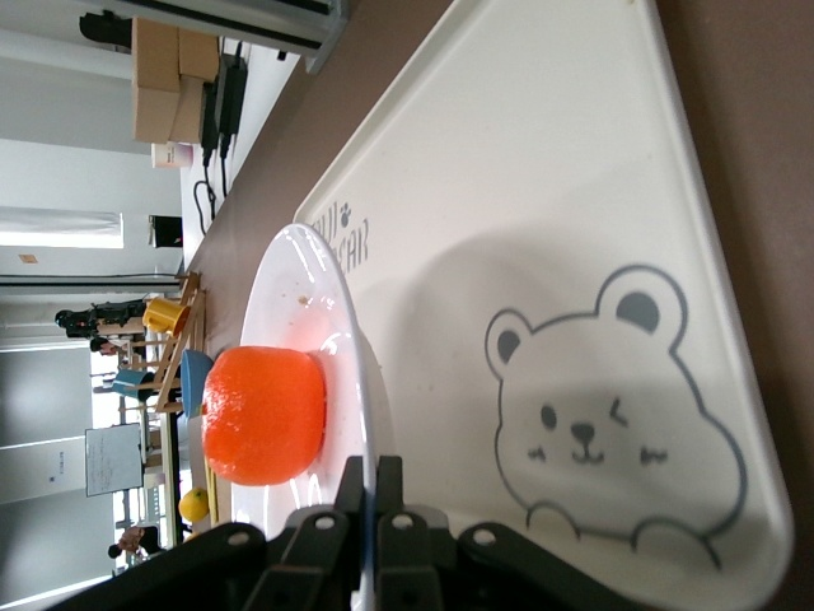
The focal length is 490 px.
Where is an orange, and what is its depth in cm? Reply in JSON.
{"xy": [263, 393], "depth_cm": 22.5}
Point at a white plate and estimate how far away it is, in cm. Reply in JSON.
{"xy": [300, 308], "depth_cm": 26.1}
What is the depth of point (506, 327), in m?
0.235
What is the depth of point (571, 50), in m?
0.199
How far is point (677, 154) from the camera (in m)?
0.162
